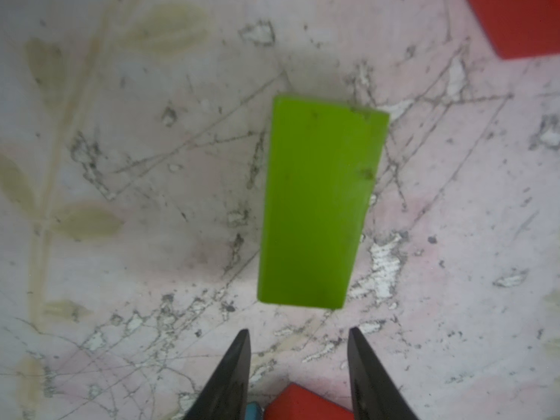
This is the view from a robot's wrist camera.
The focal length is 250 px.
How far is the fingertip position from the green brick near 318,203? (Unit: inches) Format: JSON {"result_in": 2.2}
